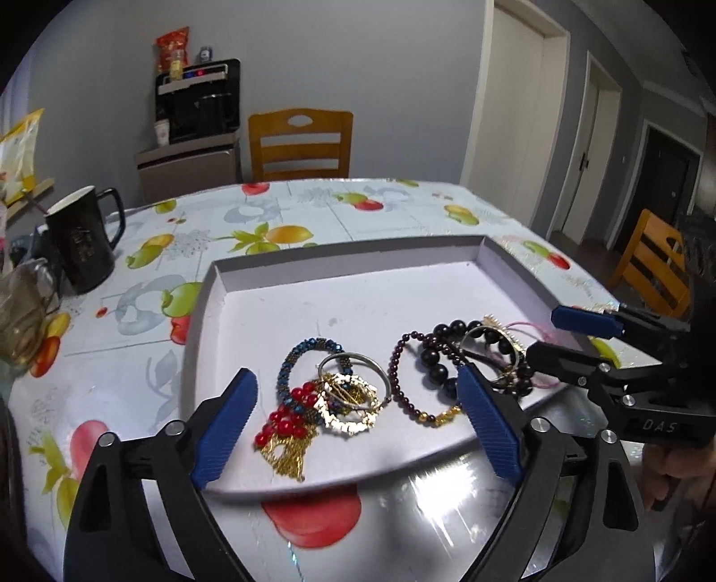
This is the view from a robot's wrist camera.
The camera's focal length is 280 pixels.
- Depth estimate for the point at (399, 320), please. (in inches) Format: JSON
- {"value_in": 9.0}
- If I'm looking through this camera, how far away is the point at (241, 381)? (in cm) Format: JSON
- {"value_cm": 10.0}
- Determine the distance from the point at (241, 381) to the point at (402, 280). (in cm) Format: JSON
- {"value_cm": 19.9}
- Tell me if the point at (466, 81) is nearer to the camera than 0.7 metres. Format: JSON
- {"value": false}
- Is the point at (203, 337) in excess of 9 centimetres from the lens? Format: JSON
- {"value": true}
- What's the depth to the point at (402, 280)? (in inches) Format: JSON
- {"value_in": 10.6}
